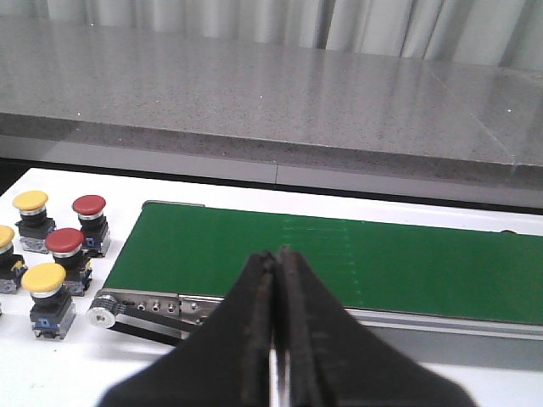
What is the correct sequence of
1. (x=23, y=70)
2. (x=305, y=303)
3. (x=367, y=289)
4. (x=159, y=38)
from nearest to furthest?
(x=305, y=303), (x=367, y=289), (x=23, y=70), (x=159, y=38)

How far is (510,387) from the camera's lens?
42.8 centimetres

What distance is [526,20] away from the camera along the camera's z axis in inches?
47.06

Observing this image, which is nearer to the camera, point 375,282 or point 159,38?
point 375,282

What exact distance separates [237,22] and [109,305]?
1012 millimetres

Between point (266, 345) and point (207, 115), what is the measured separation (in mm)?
659

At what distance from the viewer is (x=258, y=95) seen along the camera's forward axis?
82.2 cm

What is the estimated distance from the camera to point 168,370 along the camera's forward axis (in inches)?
2.48

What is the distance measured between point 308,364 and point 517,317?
433 millimetres

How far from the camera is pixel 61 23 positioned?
118.1 cm

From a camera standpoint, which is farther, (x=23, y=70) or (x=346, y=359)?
(x=23, y=70)

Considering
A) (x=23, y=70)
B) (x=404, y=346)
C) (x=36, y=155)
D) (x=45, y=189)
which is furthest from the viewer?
(x=23, y=70)

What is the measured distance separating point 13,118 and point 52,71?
213 mm

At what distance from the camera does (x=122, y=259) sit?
0.44 meters

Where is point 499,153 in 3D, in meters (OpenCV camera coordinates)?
(0.366, -0.050, 0.676)

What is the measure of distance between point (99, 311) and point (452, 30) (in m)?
1.18

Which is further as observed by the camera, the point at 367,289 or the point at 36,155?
the point at 36,155

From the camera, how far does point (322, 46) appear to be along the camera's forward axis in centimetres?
122.5

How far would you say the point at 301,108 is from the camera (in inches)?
30.64

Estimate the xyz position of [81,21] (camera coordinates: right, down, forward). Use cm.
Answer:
(-55.2, -47.3, 121.8)

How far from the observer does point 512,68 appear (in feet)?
3.94

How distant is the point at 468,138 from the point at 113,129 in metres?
0.59

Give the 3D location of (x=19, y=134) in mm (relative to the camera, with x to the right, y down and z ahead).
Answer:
(-410, -81, 679)
